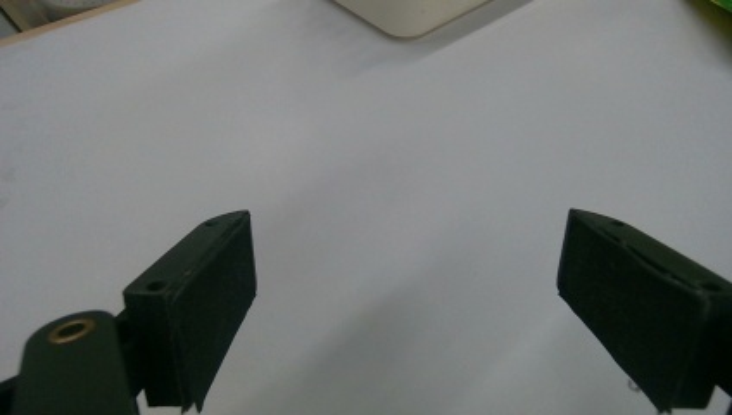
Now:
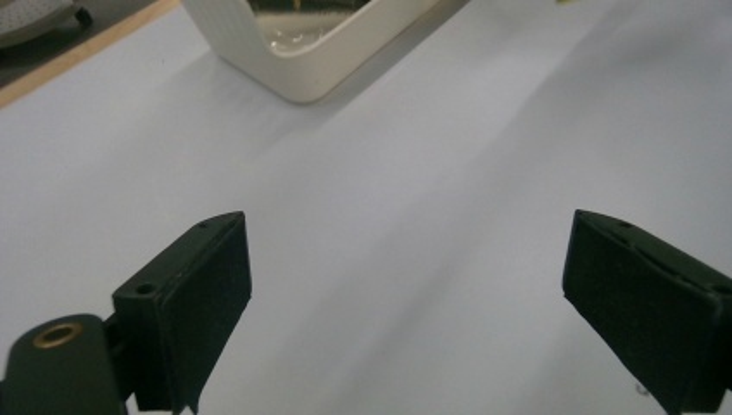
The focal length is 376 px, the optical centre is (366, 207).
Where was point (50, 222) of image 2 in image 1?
[128, 109]
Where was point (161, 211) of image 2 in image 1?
[241, 113]
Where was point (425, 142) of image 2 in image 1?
[531, 89]
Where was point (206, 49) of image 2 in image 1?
out of view
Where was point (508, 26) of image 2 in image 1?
[624, 0]
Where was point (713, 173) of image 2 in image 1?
out of view
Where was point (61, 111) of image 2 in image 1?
[154, 21]
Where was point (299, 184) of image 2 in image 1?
[390, 108]
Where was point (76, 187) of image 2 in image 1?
[159, 83]
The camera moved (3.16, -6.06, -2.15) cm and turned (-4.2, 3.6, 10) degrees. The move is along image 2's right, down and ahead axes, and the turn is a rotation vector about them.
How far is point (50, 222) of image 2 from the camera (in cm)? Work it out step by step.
Same point in image 1: (128, 109)
Lens distortion: small
Corrected for the turn = (128, 109) rotated by (4.2, -3.6, -10) degrees = (72, 122)
Parallax in y = 122 - 222 = -100 px
Pixels from centre = 122 - 207 = -85 px
Depth = (focal length * move down - pixels from centre * move ahead) / parallax = (376 * (-6.06) - (-85) * (-2.15)) / (-100) = (-2278.56 - 182.75) / (-100) = -2461.31 / (-100) = 24.6 cm
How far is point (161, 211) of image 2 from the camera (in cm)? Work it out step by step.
Same point in image 1: (241, 113)
Lens distortion: small
Corrected for the turn = (241, 113) rotated by (4.2, -3.6, -10) degrees = (194, 107)
Parallax in y = 107 - 211 = -104 px
Pixels from centre = 107 - 207 = -100 px
Depth = (focal length * move down - pixels from centre * move ahead) / parallax = (376 * (-6.06) - (-100) * (-2.15)) / (-104) = (-2278.56 - 215) / (-104) = -2493.56 / (-104) = 24.0 cm
